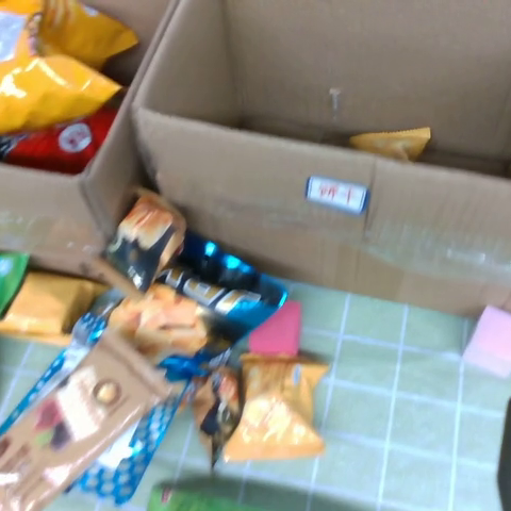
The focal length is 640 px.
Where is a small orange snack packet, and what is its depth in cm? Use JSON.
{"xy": [392, 142], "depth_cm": 57.1}
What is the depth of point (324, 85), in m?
0.561
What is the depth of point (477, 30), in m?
0.480
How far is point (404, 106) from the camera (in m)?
0.560
